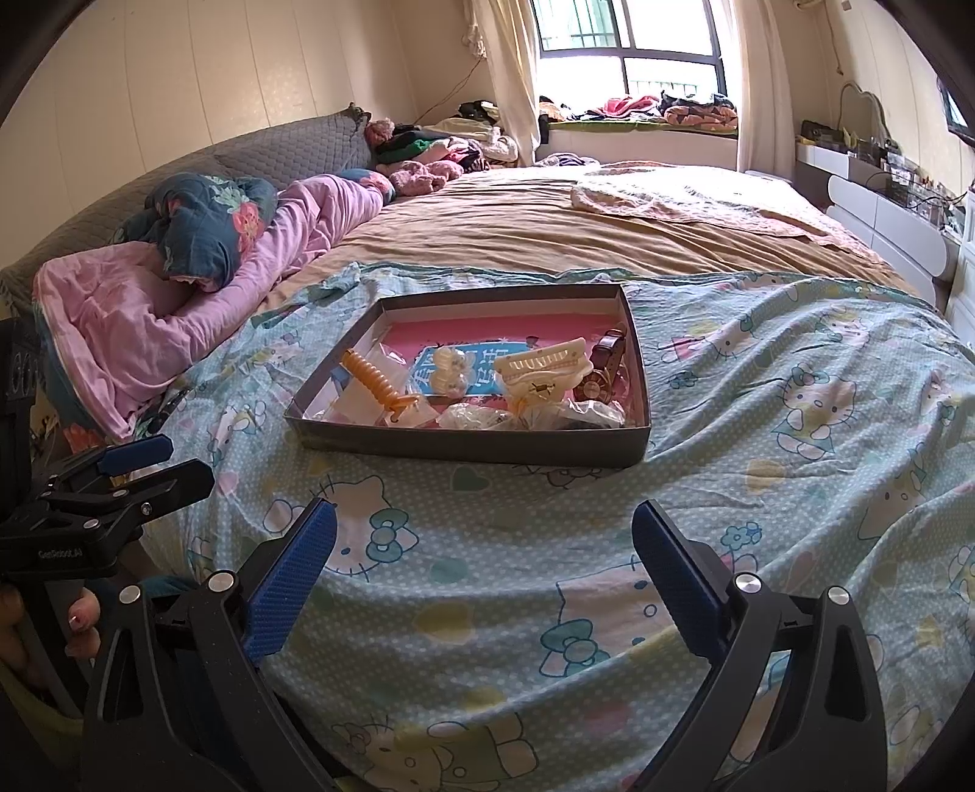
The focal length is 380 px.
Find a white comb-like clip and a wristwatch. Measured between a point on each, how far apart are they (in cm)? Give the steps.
White comb-like clip: at (536, 375), depth ≈ 27.3 cm
Wristwatch: at (607, 353), depth ≈ 29.1 cm
Gap across the image ≈ 6.5 cm
Depth gap = 29.1 − 27.3 = 1.8 cm
Distance = √(gap across the image² + depth gap²) = √(6.5² + 1.8²) = 6.7 cm
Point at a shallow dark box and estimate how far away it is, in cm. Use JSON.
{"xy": [570, 446], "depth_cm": 24.6}
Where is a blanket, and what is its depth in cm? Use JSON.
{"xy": [506, 644], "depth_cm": 16.6}
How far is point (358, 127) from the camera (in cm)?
169.6
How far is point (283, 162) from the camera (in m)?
1.333
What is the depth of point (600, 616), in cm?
16.8
